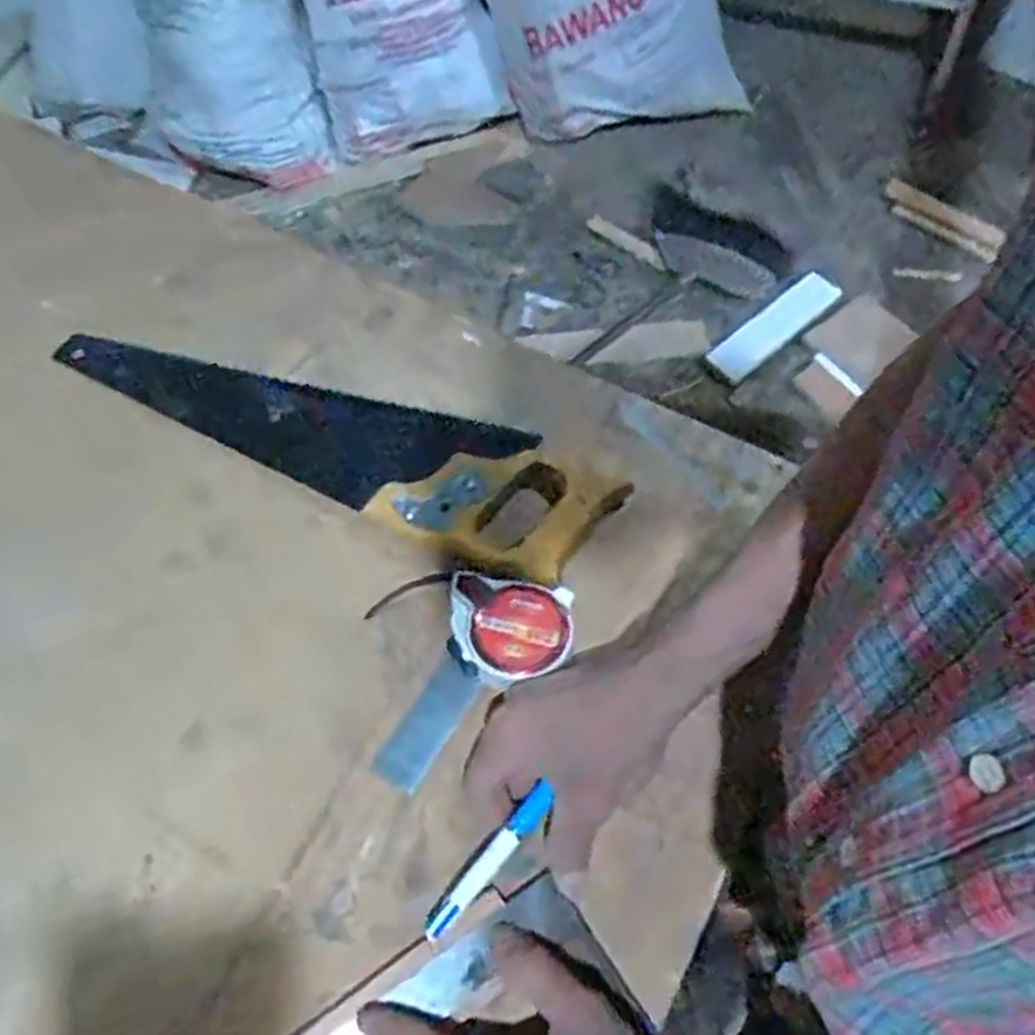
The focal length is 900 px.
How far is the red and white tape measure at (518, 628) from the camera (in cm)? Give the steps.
Edges: (450, 627), (573, 627)
True size ≈ 7.4 cm
Size in pixels = 573 − 450 = 123 px
Distance = focal length × true size / size in pixels = 900 × 7.4 / 123 = 54.1 cm
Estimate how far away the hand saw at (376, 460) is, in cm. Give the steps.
Edges: (70, 336), (571, 557)
True size ≈ 37.1 cm
Size in pixels = √((571 − 70)² + (557 − 336)²) = 548 px
Distance = focal length × true size / size in pixels = 900 × 37.1 / 548 = 60.9 cm
